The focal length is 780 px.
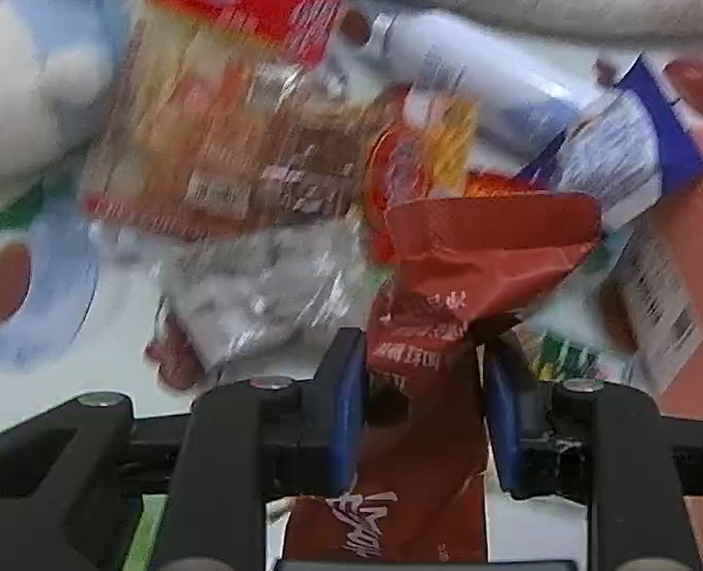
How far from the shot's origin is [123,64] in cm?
37.8

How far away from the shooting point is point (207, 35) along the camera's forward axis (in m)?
0.39

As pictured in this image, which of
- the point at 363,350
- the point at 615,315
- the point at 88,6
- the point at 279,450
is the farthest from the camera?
the point at 615,315

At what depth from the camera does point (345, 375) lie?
0.12 meters

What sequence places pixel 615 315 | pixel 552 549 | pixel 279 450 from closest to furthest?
1. pixel 279 450
2. pixel 552 549
3. pixel 615 315

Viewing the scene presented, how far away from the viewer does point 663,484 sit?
7.7 centimetres

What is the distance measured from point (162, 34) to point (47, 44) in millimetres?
61

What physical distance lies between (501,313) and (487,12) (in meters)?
0.49

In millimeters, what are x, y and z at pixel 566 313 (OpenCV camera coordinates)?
(120, 17, 427)

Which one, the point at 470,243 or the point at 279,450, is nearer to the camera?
the point at 279,450

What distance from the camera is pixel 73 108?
1.219ft

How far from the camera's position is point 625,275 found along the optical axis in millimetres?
434

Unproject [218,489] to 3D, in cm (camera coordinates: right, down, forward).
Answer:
(-1.4, 2.2, 8.0)

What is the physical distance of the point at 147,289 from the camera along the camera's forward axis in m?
0.39

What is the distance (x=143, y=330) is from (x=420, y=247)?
0.878 feet

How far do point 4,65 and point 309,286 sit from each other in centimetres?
18.8

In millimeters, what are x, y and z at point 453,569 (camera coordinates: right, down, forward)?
(8, 26, 66)

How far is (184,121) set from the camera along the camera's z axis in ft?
1.28

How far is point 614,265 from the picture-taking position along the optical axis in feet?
1.48

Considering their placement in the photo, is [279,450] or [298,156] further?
[298,156]

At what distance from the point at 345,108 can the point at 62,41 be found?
0.508 feet

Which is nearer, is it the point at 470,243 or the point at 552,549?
the point at 470,243

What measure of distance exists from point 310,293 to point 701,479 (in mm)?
286
